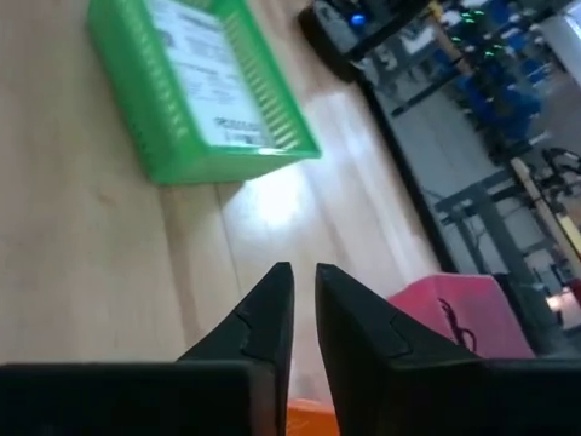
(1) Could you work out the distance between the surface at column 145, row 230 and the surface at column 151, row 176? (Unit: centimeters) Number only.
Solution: 3.4
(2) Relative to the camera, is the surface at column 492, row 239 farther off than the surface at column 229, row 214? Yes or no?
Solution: Yes.
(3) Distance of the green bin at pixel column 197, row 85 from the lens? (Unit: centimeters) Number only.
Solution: 22.8
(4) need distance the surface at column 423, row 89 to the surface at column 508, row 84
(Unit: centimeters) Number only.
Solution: 82.5
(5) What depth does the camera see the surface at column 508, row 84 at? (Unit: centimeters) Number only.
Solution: 363.1
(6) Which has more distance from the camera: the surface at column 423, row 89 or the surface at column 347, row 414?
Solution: surface at column 423, row 89
